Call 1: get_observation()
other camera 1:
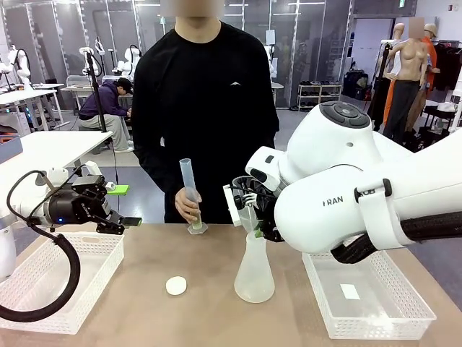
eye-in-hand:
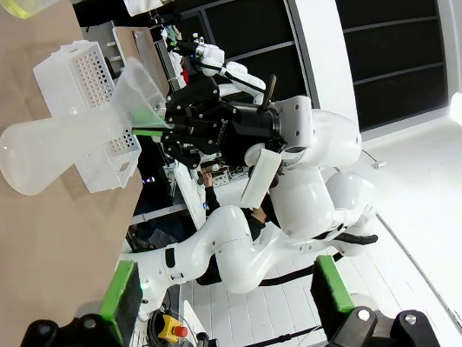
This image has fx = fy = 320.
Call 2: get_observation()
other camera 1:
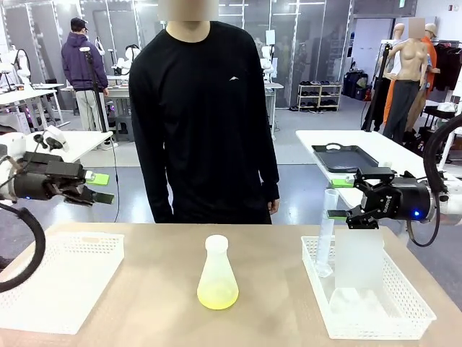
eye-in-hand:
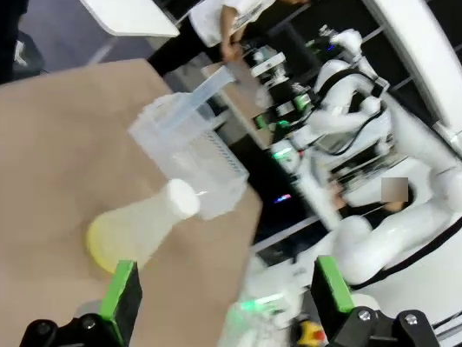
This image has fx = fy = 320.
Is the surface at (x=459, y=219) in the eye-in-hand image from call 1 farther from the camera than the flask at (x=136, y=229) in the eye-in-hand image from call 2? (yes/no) Yes.
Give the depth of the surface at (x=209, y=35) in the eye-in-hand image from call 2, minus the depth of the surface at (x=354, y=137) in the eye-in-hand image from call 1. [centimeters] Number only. 148
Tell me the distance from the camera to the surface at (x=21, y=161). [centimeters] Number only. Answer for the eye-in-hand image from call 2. 39
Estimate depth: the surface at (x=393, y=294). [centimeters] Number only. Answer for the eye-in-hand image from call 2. 254
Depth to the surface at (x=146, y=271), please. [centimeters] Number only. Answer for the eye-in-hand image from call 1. 80
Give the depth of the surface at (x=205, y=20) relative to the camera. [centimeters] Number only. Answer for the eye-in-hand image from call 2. 190
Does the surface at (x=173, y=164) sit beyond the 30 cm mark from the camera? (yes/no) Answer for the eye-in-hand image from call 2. Yes.
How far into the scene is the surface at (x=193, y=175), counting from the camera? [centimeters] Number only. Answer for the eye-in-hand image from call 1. 236
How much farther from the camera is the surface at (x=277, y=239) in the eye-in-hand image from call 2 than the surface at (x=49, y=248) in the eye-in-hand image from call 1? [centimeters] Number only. 177
